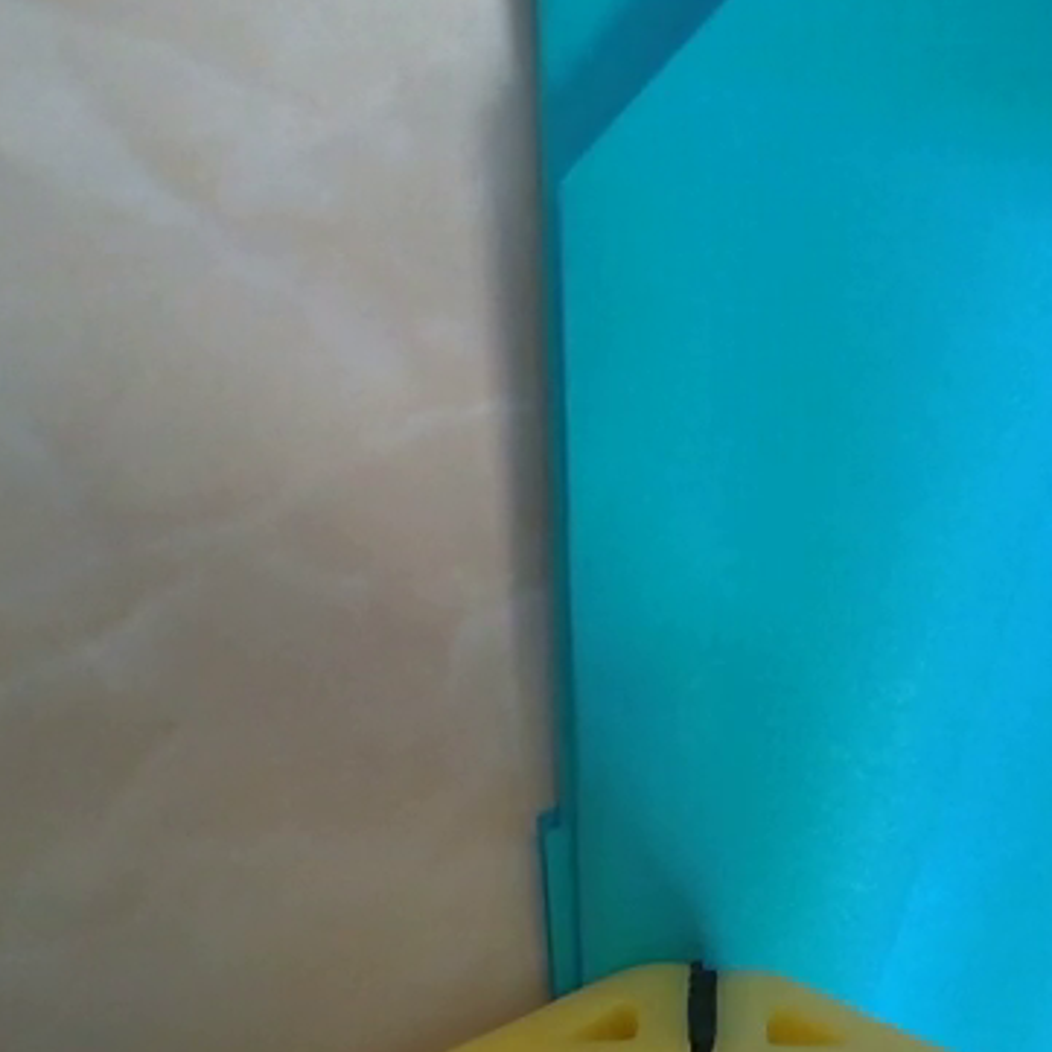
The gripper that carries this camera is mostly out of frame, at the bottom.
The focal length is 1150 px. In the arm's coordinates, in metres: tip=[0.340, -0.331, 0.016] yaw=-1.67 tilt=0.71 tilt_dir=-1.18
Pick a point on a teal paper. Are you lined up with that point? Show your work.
Teal paper: at (928, 289)
Where the gripper would land if lowered straight down: (679, 1016)
Gap right in the image ≈ 0.023 m
Gap up in the image ≈ 0.061 m
Image right, in the arm's axes = (cos(yaw), sin(yaw)) = (cos(-1.67), sin(-1.67)) = (-0.099, -0.995)
Image up, in the arm's axes = (-sin(yaw), cos(yaw)) = (0.995, -0.099)
Move = gap right × image right + gap up × image up = 0.023 × (-0.099, -0.995) + 0.061 × (0.995, -0.099) = (0.058, -0.029) m
Target = tip + move = (0.340, -0.331) + (0.058, -0.029) = (0.398, -0.360) m
Length of the move = √(0.058² + (-0.029)²) = 0.065 m
Lined up (within 0.02 m)? 0.065 ≥ 0.02, so no
